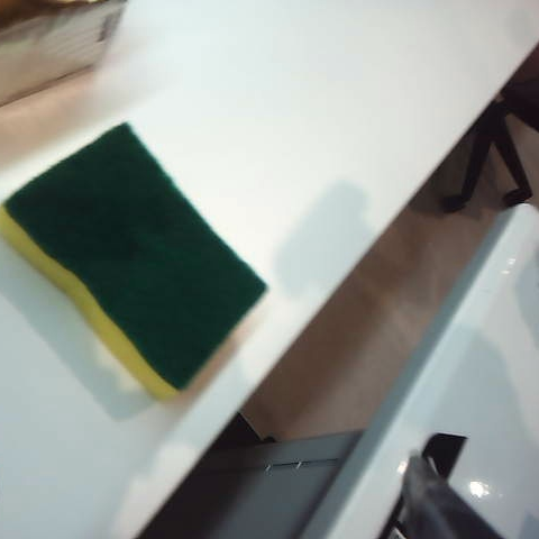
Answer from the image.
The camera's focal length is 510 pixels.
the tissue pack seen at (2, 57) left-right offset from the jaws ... Left by 86 mm
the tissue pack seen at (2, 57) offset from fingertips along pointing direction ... 146 mm
